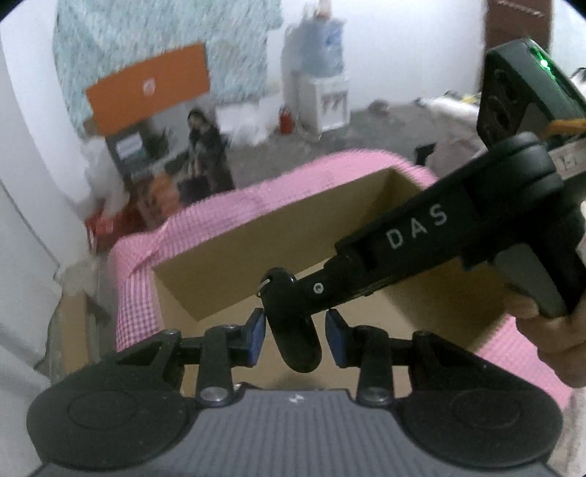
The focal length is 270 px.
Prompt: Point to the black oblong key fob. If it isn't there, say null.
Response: (297,330)

